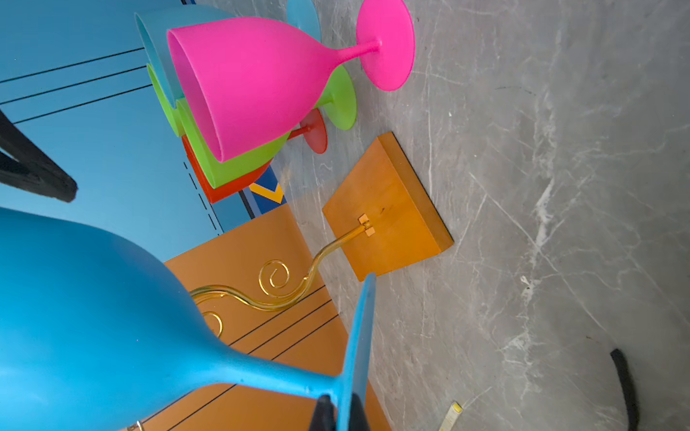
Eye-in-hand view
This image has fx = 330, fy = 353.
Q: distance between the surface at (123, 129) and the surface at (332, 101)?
~19.8 in
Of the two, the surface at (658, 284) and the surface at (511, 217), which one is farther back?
the surface at (511, 217)
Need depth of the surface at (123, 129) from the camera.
~25.7 in
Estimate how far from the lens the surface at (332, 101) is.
~15.2 in
